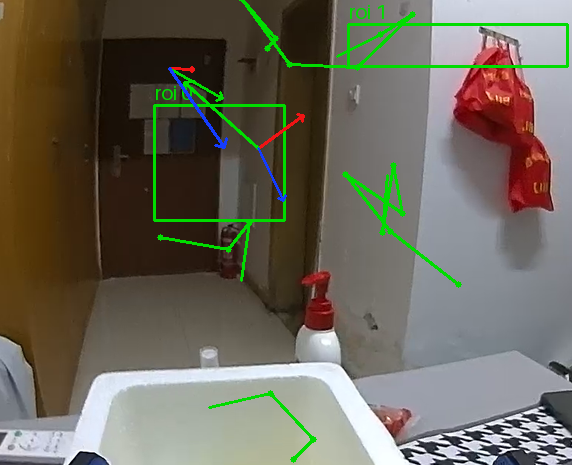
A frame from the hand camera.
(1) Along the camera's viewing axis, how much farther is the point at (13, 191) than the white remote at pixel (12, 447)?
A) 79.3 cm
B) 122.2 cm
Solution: A) 79.3 cm
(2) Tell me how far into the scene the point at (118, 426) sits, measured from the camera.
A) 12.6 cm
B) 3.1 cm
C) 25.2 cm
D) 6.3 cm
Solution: C) 25.2 cm
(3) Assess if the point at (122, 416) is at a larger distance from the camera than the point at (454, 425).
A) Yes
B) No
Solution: B) No
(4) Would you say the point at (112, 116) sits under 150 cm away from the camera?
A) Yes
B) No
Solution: B) No
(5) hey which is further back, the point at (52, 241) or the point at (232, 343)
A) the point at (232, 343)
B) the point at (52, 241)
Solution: A) the point at (232, 343)
